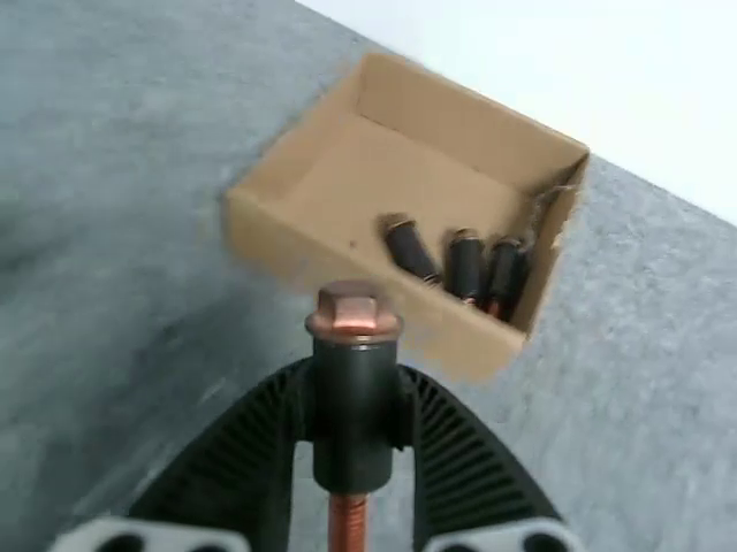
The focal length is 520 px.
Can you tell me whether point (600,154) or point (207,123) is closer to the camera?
point (207,123)
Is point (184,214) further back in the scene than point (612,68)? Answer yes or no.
No.
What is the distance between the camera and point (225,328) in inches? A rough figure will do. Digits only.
10
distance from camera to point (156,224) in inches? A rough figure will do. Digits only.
11
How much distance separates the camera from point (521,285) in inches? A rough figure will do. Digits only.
11
